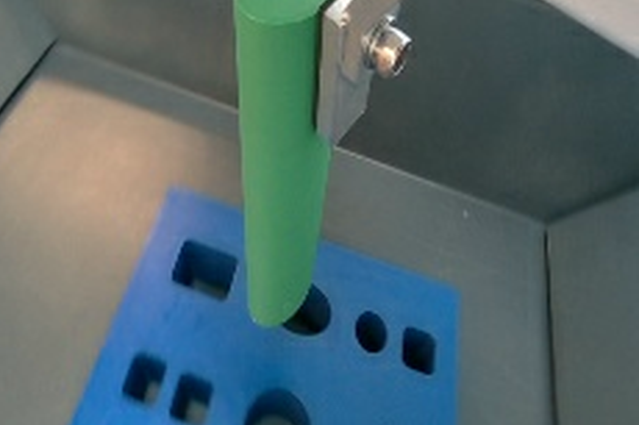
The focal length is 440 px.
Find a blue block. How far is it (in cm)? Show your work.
Location: (181, 393)
Opposite edges: (101, 356), (457, 356)
Size in pixels = 457 - 101 = 356 px
Real size ≈ 23.8 cm
Depth = focal length × real size / size in pixels = 440 × 23.8 / 356 = 29.4 cm
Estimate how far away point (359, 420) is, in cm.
27.2
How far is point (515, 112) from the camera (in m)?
0.372
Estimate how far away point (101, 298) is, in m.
0.353
